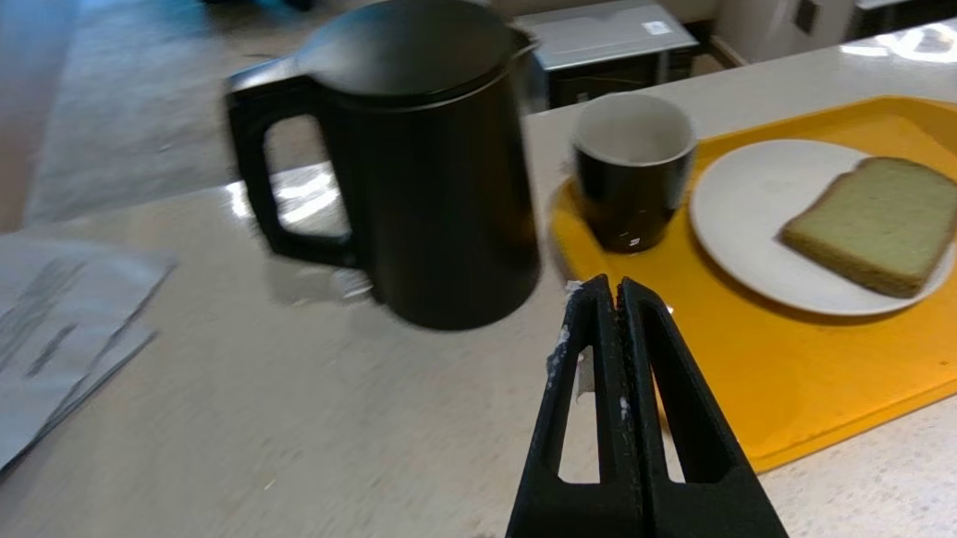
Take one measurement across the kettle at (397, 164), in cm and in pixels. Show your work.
Real size ≈ 17.0 cm
Opposite edges: (236, 168), (527, 161)
Size in the image = √((527 - 236)² + (168 - 161)²) = 291 px
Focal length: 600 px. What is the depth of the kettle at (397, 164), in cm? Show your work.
Depth = focal length × real size / size in the image = 600 × 17.0 / 291 = 35.1 cm
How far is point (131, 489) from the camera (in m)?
0.362
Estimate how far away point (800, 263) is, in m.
0.455
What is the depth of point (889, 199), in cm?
47.4
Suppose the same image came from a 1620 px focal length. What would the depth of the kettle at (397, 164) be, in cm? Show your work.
Depth = focal length × real size / size in the image = 1620 × 17.0 / 291 = 94.6 cm
